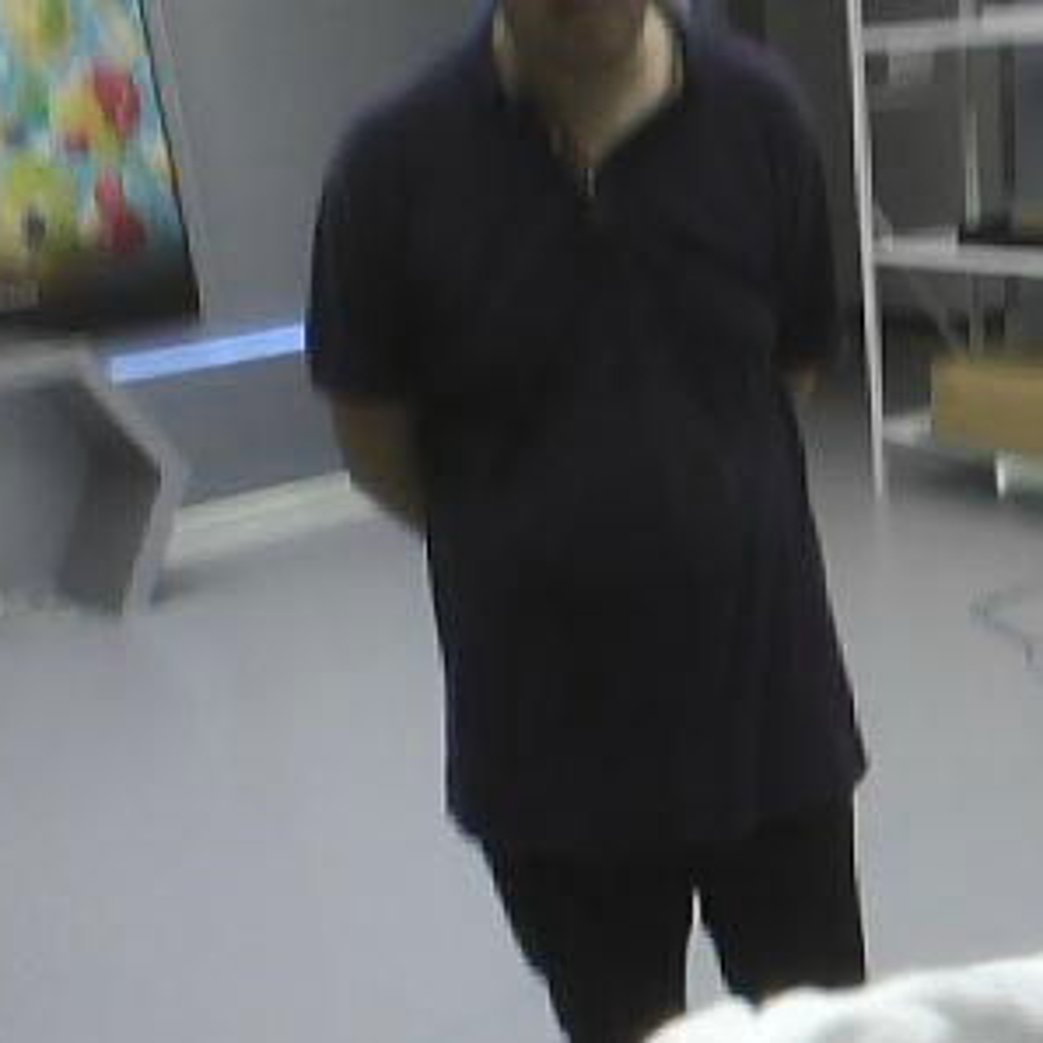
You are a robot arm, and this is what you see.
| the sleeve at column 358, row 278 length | 0.20 meters |
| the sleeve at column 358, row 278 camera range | 1.35 meters |
